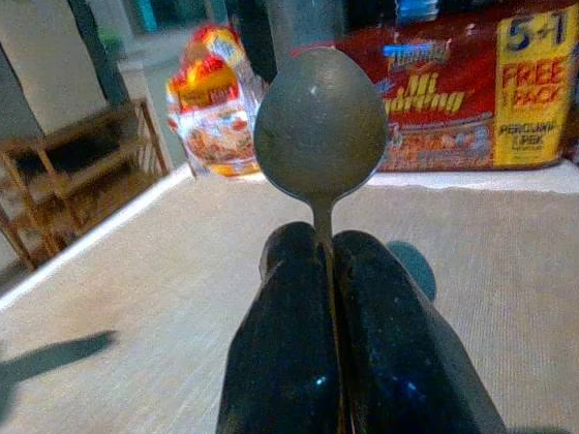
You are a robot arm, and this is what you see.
distance camera to point (566, 350) ... 7.4 inches
farther from camera (point (469, 129) vs point (157, 391)) ... Point (469, 129)
direct distance point (426, 210)–point (197, 366) ... 7.9 inches
Euclidean distance point (566, 350) to point (211, 374) ... 6.6 inches
